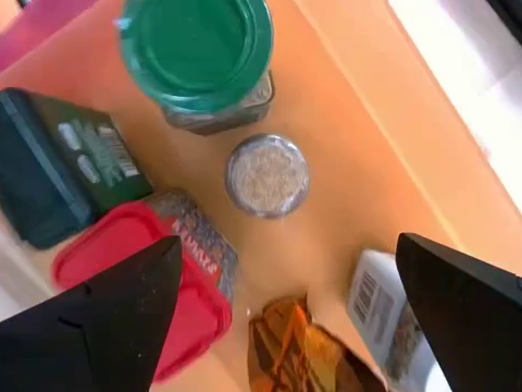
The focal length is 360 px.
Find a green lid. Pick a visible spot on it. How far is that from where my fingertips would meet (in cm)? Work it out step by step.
Where the fingertips would meet: pixel (299, 254), depth ≈ 10.9 cm
Green lid: pixel (197, 43), depth ≈ 10.1 cm
Ahead = object depth − fingertip depth = 10.1 − 10.9 = -0.8 cm
Right of the fingertips ≈ -3.0 cm
Down from the fingertips ≈ -6.2 cm
Total distance = √(ahead² + right² + down²) = √((-0.8)² + (-3.0)² + (-6.2)²) = 6.9 cm
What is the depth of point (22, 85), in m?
0.205
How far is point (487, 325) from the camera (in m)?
0.076
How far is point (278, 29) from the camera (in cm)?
20.7
